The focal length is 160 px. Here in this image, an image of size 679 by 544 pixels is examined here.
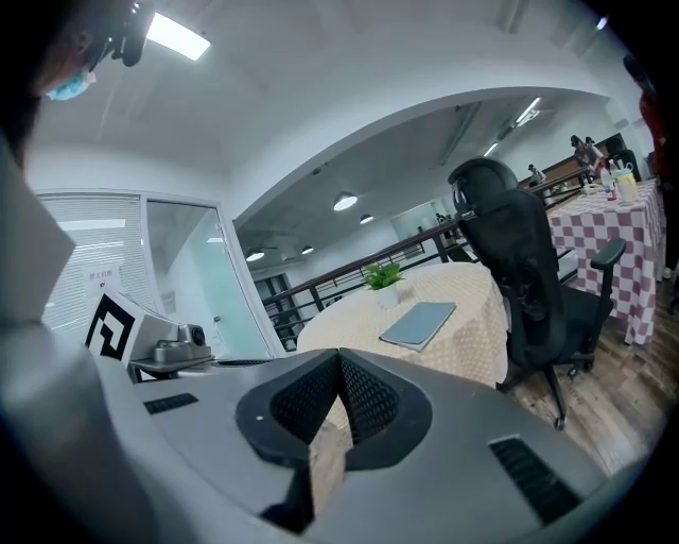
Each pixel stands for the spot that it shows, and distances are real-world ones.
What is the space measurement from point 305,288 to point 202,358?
166.6 centimetres

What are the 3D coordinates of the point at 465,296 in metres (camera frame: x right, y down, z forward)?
(0.418, 0.090, 0.443)

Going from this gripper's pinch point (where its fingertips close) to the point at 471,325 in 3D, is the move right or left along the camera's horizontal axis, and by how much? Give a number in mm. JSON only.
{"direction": "right", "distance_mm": 355}

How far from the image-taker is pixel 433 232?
125.5cm

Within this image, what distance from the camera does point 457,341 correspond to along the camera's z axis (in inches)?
12.73

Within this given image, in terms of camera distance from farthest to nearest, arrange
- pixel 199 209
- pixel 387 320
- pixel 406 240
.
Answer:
pixel 199 209
pixel 406 240
pixel 387 320

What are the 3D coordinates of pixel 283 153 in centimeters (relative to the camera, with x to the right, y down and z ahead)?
(-62.6, -133.3, 155.2)

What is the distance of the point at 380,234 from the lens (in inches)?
213.33

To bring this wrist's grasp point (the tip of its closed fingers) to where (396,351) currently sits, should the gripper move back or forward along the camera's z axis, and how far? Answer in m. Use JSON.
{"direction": "forward", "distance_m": 0.260}

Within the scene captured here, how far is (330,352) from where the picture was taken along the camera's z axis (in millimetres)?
102

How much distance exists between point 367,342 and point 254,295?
68.03 inches

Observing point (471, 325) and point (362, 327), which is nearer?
point (471, 325)

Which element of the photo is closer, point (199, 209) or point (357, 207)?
point (199, 209)

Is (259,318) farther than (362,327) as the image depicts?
Yes

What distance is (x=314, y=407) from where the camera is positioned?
0.243ft

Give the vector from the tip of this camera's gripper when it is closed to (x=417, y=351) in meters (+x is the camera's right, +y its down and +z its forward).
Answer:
(0.193, 0.139, 0.223)

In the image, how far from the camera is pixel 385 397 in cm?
6.0

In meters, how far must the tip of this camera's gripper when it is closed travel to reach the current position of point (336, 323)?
0.684

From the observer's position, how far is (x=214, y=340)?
2.013m

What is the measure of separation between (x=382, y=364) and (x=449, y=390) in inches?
1.49

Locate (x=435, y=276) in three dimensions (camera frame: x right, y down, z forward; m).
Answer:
(0.512, 0.038, 0.768)

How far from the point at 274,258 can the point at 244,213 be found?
3173mm

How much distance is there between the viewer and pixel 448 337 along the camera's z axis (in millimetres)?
325

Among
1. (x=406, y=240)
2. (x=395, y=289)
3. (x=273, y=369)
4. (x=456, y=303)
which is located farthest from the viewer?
(x=406, y=240)

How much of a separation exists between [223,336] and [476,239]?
2.957 m

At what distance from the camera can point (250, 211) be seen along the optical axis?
6.158ft

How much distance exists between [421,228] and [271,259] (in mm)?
5368
